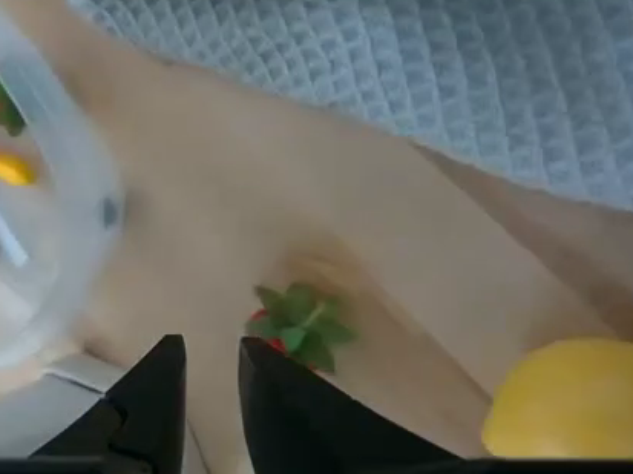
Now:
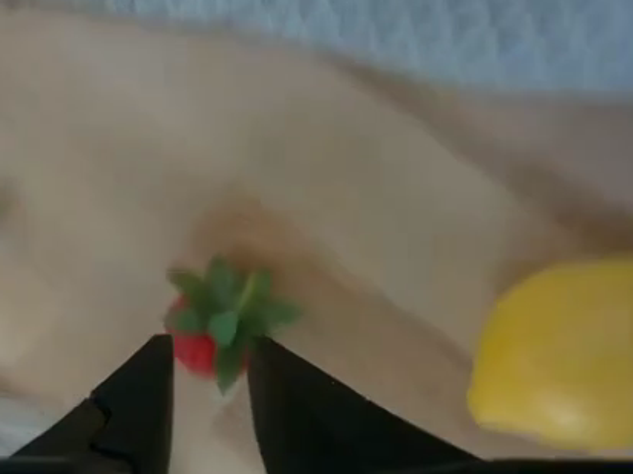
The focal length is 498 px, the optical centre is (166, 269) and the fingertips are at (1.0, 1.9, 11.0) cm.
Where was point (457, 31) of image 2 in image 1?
[513, 145]
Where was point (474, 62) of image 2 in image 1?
[525, 170]
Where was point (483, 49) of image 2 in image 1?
[533, 162]
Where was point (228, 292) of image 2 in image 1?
[300, 311]
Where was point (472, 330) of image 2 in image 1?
[497, 376]
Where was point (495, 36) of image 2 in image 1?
[543, 154]
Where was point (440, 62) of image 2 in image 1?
[498, 164]
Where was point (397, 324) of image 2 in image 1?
[436, 360]
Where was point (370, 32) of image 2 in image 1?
[443, 134]
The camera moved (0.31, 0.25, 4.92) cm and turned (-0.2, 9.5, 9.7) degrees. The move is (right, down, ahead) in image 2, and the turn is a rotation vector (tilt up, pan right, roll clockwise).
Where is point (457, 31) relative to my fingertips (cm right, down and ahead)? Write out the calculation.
Match in image 1: (513, 145)
Lens distortion: small
With the camera's turn undone = (513, 145) rotated by (0.2, -9.5, -9.7) degrees = (380, 109)
Parallax in y = 109 - 31 = 78 px
Pixels from centre = 109 - 269 = -160 px
Depth = (focal length * move down - pixels from centre * move ahead) / parallax = (498 * 0.25 - (-160) * 4.92) / 78 = (124.5 - (-787.2)) / 78 = 911.7 / 78 = 11.7 cm
Right of the camera = (x - centre x) * depth / focal length = (457 - 166) * 11.7 / 498 = 6.8 cm
Down from the camera = (y - centre y) * depth / focal length = (31 - 269) * 11.7 / 498 = -5.6 cm
Offset = (right, down, depth) - fingertips = (6.8, -5.6, 11.7) - (1.0, 1.9, 11.0) = (5.8, -7.5, 0.7) cm
Between the fingers? no
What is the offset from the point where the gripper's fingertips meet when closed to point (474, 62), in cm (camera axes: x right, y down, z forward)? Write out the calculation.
Match in image 1: (525, 170)
Lens distortion: small
With the camera's turn undone = (525, 170) rotated by (0.2, -9.5, -9.7) degrees = (393, 130)
Parallax in x = 393 - 474 = -81 px
Pixels from centre = 393 - 166 = 227 px
Depth = (focal length * move right - pixels from centre * move ahead) / parallax = (498 * 0.31 - 227 * 4.92) / (-81) = (154.38 - 1116.84) / (-81) = -962.46 / (-81) = 11.9 cm
Right of the camera ≈ 7.5 cm
Down from the camera ≈ -5.0 cm
Offset = (right, down, depth) - fingertips = (7.5, -5.0, 11.9) - (1.0, 1.9, 11.0) = (6.5, -6.9, 0.9) cm
Between the fingers? no
